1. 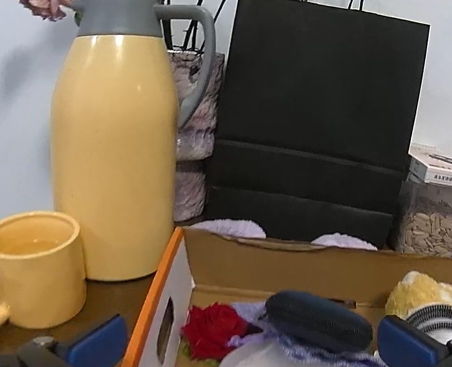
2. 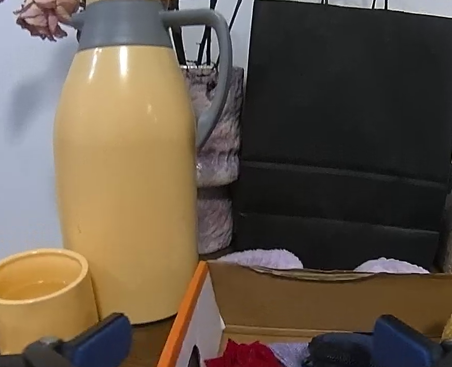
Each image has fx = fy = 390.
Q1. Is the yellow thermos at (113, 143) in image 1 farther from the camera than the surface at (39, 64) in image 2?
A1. no

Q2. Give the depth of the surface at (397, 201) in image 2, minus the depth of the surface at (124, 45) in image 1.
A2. 3.3 inches

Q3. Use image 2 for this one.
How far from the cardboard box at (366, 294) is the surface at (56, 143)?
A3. 11.8 inches

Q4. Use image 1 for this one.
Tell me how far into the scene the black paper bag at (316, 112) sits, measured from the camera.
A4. 18.8 inches

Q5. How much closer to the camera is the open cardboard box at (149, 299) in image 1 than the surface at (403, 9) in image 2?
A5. 8.7 inches

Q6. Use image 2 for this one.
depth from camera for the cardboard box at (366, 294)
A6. 12.0 inches

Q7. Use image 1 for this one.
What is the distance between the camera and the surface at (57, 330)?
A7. 12.0 inches

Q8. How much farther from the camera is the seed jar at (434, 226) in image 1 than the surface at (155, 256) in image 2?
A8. 5.8 inches

